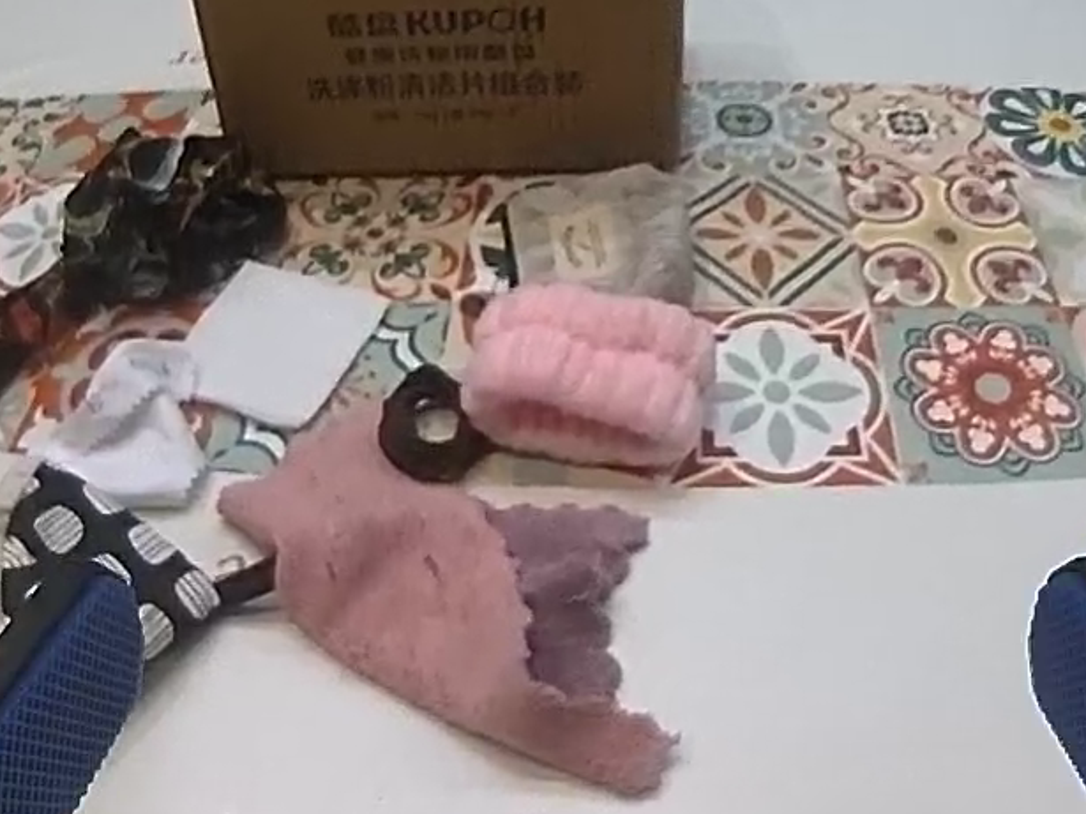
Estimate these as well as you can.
To pick up the fluffy pink cloth seen at <573, 375>, how wide is it across?
Answer: roughly 8.6 cm
Determine the distance from the tiled runner seen at <1014, 279> to the fluffy pink cloth seen at <573, 375>.
Answer: roughly 22.4 cm
